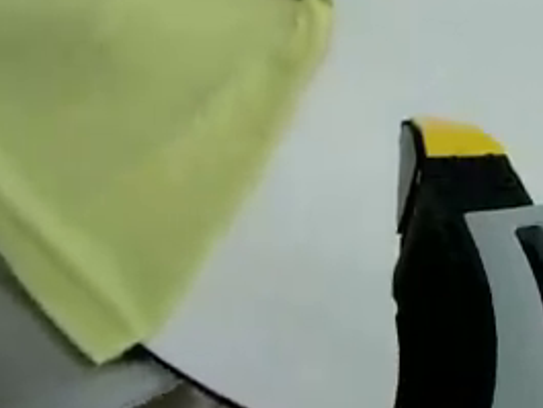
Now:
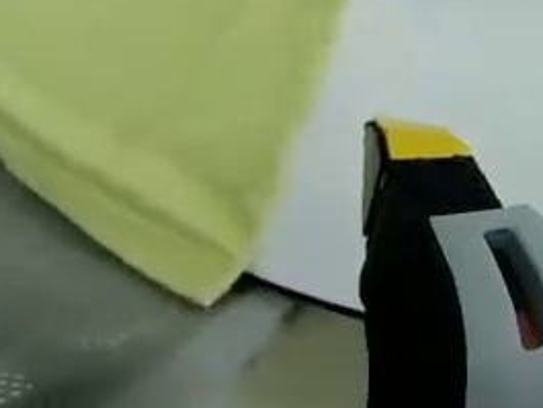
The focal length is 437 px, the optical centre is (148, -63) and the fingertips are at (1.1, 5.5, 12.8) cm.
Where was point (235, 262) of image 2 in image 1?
[132, 334]
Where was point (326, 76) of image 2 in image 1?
[251, 195]
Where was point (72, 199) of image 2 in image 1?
[10, 245]
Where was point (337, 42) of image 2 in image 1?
[267, 165]
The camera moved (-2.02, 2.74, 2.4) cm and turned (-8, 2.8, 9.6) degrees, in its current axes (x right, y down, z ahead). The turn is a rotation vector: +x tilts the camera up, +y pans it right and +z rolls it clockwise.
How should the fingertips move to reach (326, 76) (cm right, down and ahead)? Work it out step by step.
In image 1: (251, 195)
Lens distortion: noticeable, but triangulation still works here
Corrected for the turn = (251, 195) rotated by (8, -2.8, -9.6) degrees = (256, 99)
Parallax in x = 256 - 326 = -70 px
Pixels from centre = 256 - 148 = 108 px
Depth = (focal length * move right - pixels from centre * move ahead) / parallax = (437 * (-2.02) - 108 * 2.4) / (-70) = (-882.74 - 259.2) / (-70) = -1141.94 / (-70) = 16.3 cm
Right of the camera ≈ 7.4 cm
Down from the camera ≈ 5.8 cm
Offset = (right, down, depth) - fingertips = (7.4, 5.8, 16.3) - (1.1, 5.5, 12.8) = (6.3, 0.3, 3.5) cm
Between the fingers? no
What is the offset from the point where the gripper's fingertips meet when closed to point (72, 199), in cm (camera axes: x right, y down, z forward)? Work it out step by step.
In image 1: (10, 245)
Lens distortion: too large to triangulate
Depth ≈ 17.7 cm
Right of the camera ≈ -3.5 cm
Down from the camera ≈ 12.4 cm
Offset = (right, down, depth) - fingertips = (-3.5, 12.4, 17.7) - (1.1, 5.5, 12.8) = (-4.6, 6.9, 4.9) cm
Between the fingers? no
